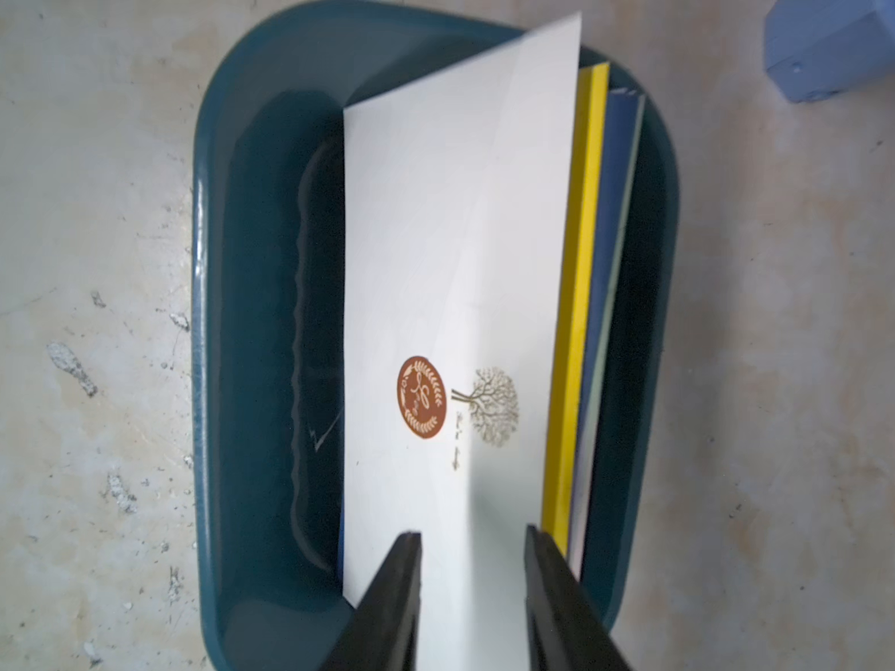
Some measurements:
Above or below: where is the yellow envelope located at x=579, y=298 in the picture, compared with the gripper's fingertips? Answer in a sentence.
In the picture, the yellow envelope located at x=579, y=298 is above the gripper's fingertips.
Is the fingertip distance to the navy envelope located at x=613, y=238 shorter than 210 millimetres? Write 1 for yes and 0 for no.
1
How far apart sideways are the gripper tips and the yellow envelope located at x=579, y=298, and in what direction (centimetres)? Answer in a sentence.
The TCP must translate sideways to align with the yellow envelope located at x=579, y=298, by 3.1 centimetres right.
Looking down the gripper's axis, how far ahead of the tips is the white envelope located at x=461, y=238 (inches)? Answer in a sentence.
Only counting the approach direction, the white envelope located at x=461, y=238 is forward of the fingertip plane by 2.3 inches.
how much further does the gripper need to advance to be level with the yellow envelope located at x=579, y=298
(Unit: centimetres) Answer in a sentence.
Along the tool axis, the yellow envelope located at x=579, y=298 sits beyond the tool tip by 3.3 centimetres.
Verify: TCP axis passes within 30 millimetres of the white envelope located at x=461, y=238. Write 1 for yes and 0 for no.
0
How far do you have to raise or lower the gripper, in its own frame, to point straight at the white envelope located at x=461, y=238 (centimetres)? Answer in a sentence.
The up/down offset of the white envelope located at x=461, y=238 from the tool axis, in the gripper frame, is 5.9 centimetres up.
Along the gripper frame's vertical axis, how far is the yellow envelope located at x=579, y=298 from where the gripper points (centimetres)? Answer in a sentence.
The up/down move of the end effector in its own frame that lines it up with the yellow envelope located at x=579, y=298 is 5.0 centimetres up.
